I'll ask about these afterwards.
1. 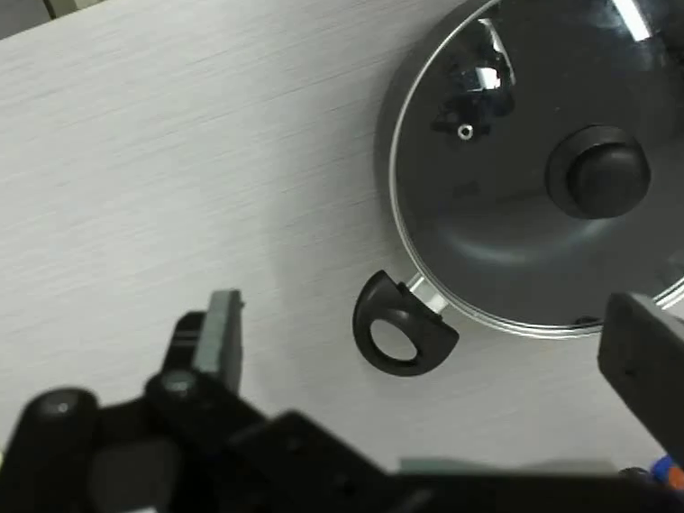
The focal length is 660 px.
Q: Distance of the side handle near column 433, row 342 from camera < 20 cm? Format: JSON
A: {"value": false}
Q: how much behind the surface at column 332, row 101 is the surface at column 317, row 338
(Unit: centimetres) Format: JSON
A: {"value_cm": 8.2}
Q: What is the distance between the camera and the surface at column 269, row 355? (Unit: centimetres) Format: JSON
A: {"value_cm": 62.4}
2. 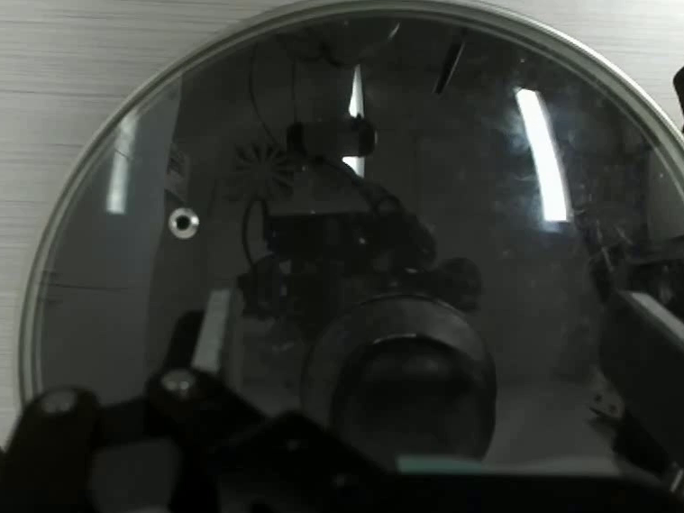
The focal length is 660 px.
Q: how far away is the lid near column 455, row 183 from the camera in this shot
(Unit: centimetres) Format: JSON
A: {"value_cm": 21.8}
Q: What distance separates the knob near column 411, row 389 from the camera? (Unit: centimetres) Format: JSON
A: {"value_cm": 19.9}
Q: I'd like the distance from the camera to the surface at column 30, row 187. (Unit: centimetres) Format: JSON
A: {"value_cm": 32.6}
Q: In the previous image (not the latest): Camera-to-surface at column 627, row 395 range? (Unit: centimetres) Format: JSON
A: {"value_cm": 15.6}
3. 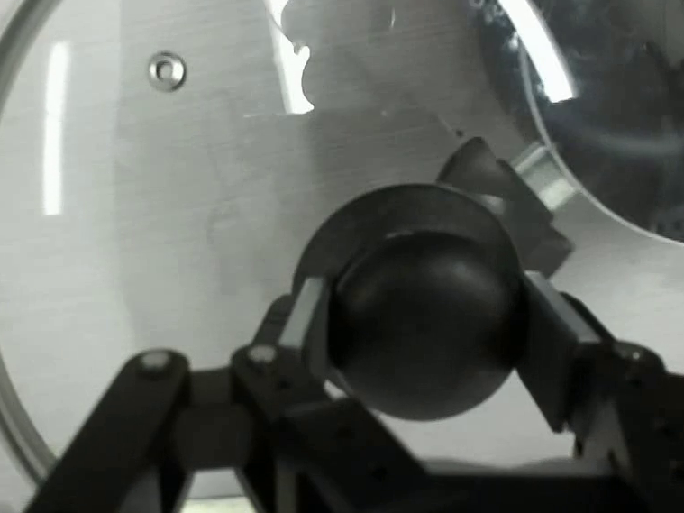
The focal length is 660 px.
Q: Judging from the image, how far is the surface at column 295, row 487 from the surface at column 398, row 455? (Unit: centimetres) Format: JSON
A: {"value_cm": 1.8}
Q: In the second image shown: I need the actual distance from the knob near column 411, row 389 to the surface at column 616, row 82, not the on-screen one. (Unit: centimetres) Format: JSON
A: {"value_cm": 11.6}
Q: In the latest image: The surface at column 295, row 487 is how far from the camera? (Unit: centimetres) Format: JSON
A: {"value_cm": 9.9}
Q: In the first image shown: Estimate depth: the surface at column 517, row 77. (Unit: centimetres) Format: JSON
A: {"value_cm": 43.8}
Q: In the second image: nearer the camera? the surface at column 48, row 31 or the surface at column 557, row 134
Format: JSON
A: {"value": "surface at column 557, row 134"}
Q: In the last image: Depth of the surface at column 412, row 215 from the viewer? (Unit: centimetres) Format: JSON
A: {"value_cm": 16.5}
